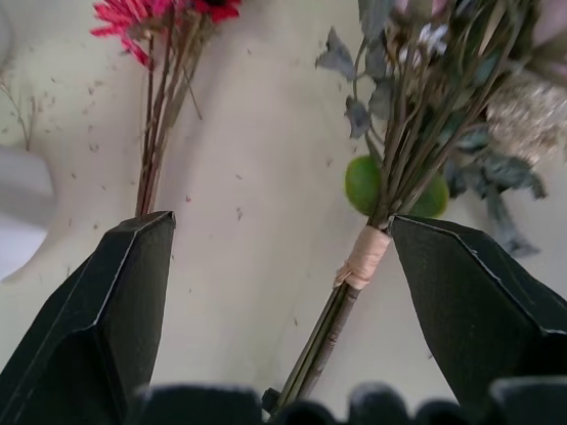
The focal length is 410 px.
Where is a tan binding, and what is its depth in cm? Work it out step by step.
Pixel: (364, 255)
Edges: (349, 284), (380, 230)
Span in the image = sqrt((380 - 349)**2 + (284 - 230)**2) = 62 px
Real span ~ 2.5 cm
Depth = focal length * real span / span in the image = 410 * 2.5 / 62 = 16.5 cm
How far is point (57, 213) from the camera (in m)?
0.24
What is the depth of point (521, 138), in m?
0.16
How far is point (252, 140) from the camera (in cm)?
22.6
